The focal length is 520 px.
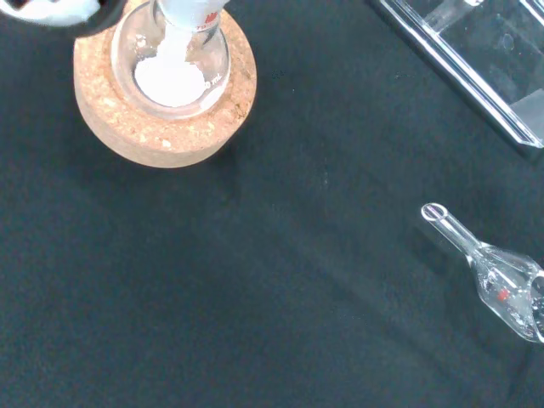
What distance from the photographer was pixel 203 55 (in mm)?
209

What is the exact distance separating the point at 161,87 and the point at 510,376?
24.8 cm

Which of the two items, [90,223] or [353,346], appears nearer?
[90,223]

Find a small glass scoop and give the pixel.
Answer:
(495,276)

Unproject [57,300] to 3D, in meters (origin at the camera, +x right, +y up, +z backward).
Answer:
(-0.091, -0.040, -0.219)

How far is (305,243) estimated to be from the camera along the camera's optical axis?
0.267 m

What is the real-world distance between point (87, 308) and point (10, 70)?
0.109 m

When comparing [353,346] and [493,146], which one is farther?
[493,146]

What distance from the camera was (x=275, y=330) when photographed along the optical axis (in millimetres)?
252

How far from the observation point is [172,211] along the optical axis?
24.4 cm

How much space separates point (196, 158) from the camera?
0.241 meters

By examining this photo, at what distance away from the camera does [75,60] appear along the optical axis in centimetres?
21.5

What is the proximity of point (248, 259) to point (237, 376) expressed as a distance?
54mm

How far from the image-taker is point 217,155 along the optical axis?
0.258 meters

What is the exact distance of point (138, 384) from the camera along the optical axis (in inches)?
8.84

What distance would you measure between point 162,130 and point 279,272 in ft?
0.297

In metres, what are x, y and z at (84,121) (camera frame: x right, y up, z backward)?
(-0.086, 0.038, -0.237)

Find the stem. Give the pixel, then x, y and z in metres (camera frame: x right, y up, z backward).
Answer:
(176,44), at (-0.037, 0.061, -0.199)

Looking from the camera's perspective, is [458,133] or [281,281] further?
[458,133]

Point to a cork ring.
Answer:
(165, 138)
